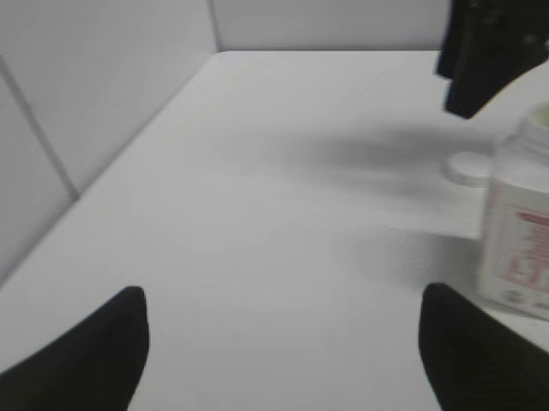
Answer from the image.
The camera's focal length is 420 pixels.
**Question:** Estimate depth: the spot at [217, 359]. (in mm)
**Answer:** 305 mm

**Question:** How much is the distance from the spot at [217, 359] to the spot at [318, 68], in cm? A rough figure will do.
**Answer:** 51 cm

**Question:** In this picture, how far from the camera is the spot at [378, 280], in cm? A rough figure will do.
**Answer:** 34 cm

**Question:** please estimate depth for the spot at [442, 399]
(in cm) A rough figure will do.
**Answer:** 11 cm

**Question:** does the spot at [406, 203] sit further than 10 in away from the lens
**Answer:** yes

